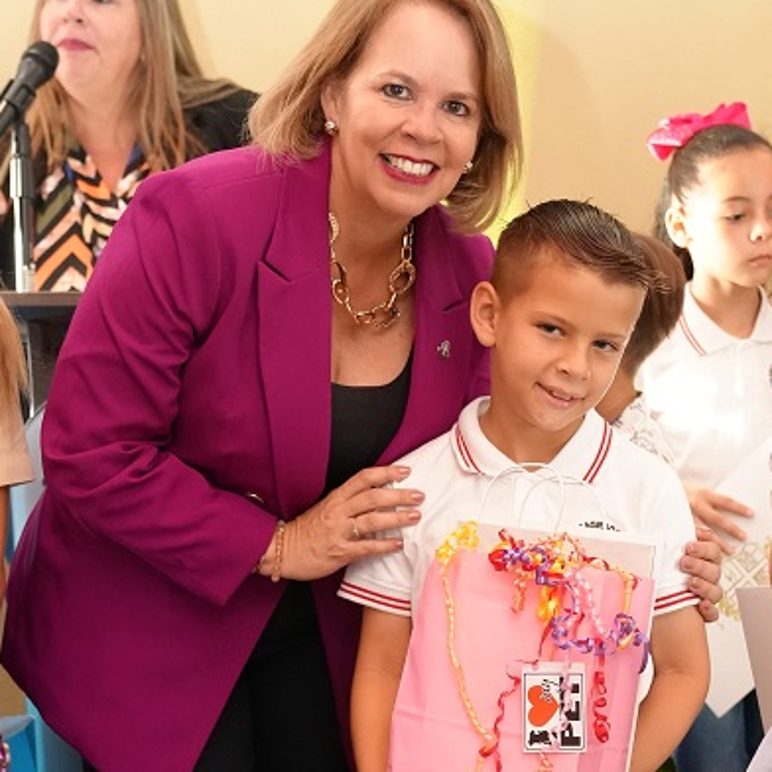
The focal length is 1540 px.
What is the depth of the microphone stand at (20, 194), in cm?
295.1
